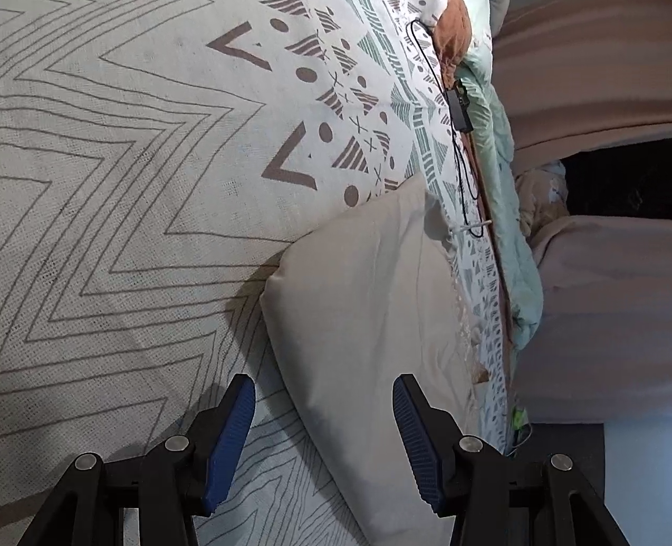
[request] Not the pixel distance, the real one: how far is the spot at pixel [244, 176] from the spot at pixel [411, 421] (cm)? Use a full sentence.
[reply] The spot at pixel [244, 176] and the spot at pixel [411, 421] sit about 12.1 cm from each other.
[request] What is the depth value of the spot at pixel [357, 103] (cm)? Use a full sentence.
[reply] The range from the camera to the spot at pixel [357, 103] is 25.2 cm.
[request] Could you check which is nearer to the camera, the spot at pixel [67, 455] or the spot at pixel [243, 172]? Use a full sentence.
[reply] Looking at the spot at pixel [67, 455] and the spot at pixel [243, 172], the camera sits closer to the spot at pixel [67, 455].
[request] How far into the scene is the spot at pixel [244, 176], counting from the camera (cm)? Use a full sentence.
[reply] The spot at pixel [244, 176] appears at a camera distance of 13.9 cm.
[request] does the spot at pixel [233, 337] sit closer to the lens than the spot at pixel [120, 440] does
[reply] no
[request] what depth is the spot at pixel [411, 421] at
Give it in cm. Use a full sentence.
[reply] The distance between the lens and the spot at pixel [411, 421] is 9.3 cm.
[request] How far is the spot at pixel [67, 455] to the spot at pixel [243, 172] (cm)? Use a full sentence.
[reply] The 3D distance between the spot at pixel [67, 455] and the spot at pixel [243, 172] comes to 13.3 cm.
